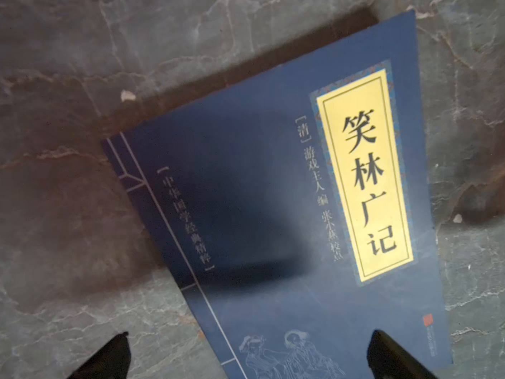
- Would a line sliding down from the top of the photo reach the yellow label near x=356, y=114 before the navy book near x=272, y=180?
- Yes
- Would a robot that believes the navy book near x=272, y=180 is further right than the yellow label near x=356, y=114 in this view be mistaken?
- Yes
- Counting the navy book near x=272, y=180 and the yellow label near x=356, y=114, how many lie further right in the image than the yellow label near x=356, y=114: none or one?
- None
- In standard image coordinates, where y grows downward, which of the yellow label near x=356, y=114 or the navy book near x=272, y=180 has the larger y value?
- The navy book
